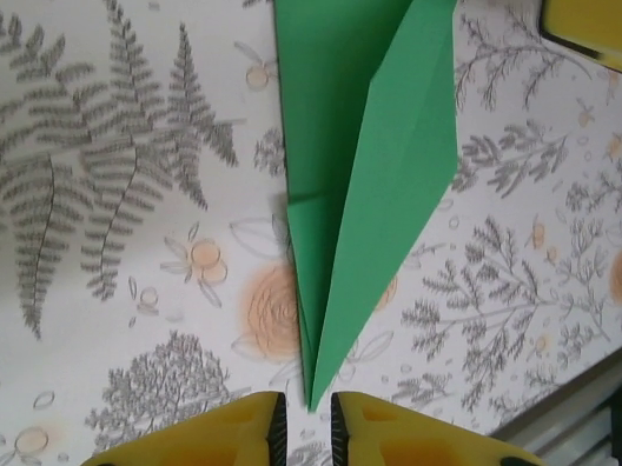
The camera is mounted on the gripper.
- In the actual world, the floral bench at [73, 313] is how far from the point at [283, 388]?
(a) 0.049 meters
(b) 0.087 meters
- (b)
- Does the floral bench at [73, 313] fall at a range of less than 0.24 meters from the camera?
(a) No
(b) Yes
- (b)
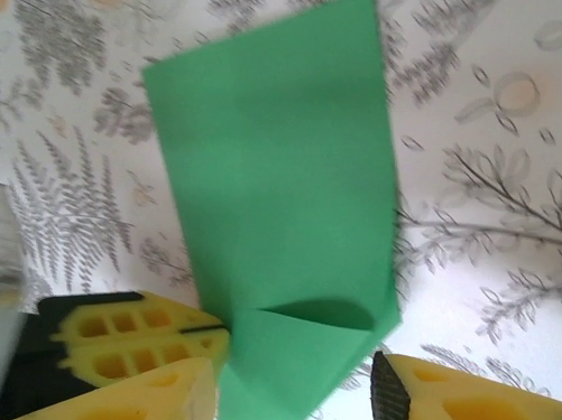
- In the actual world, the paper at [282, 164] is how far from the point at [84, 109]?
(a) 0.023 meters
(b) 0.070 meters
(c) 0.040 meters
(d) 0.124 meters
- (d)
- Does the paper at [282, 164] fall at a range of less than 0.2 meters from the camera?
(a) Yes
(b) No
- (a)
